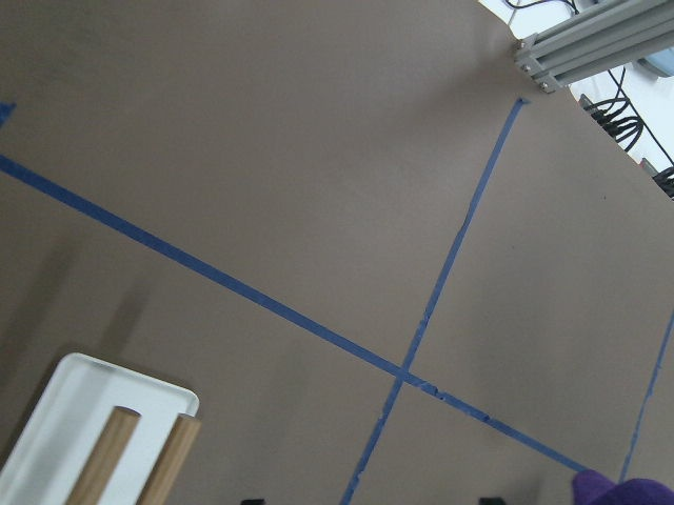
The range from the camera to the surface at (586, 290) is 61.7 cm.
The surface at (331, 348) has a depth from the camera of 45.3 cm.
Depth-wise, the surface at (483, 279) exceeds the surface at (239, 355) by 12.6 cm.
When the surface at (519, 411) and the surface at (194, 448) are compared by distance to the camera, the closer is the surface at (194, 448).
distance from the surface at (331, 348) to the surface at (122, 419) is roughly 22.8 cm
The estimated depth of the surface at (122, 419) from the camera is 24.9 cm.
